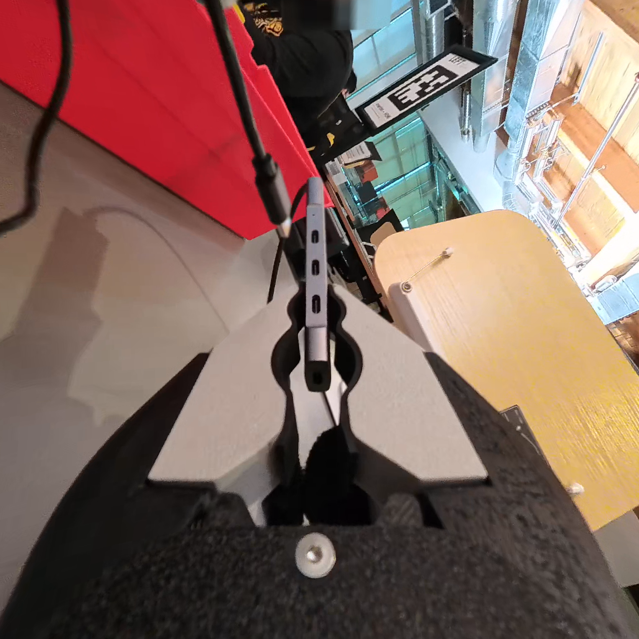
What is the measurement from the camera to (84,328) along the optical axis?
0.148 metres

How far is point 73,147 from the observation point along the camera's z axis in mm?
194

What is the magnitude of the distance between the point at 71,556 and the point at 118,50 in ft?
0.700

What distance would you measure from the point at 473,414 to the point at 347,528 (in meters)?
0.040

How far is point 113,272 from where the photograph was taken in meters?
0.179

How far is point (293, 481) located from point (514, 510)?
0.208 metres

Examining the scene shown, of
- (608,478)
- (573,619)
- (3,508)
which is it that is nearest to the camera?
(573,619)

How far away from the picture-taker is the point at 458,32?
5032 mm

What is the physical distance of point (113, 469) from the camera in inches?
2.56

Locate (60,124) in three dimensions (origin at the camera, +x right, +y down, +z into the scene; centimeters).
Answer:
(-14.8, -11.1, 19.4)

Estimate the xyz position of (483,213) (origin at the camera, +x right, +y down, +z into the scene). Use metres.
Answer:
(0.207, -0.133, 0.426)

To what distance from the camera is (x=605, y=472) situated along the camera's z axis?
32.2cm

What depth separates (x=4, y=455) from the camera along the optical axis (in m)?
0.103

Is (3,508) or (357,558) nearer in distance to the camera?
(357,558)

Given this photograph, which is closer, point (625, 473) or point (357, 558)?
point (357, 558)

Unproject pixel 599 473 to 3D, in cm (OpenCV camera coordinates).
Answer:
(26.8, 14.9, 32.1)

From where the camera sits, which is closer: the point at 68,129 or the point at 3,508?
the point at 3,508

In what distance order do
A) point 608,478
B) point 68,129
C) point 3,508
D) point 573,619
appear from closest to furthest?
1. point 573,619
2. point 3,508
3. point 68,129
4. point 608,478

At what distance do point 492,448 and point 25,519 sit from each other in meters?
0.133

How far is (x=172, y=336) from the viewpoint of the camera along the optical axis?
198 millimetres

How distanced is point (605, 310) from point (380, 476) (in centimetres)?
466.8

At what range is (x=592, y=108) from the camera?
3689 millimetres

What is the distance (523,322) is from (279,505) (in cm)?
32.1
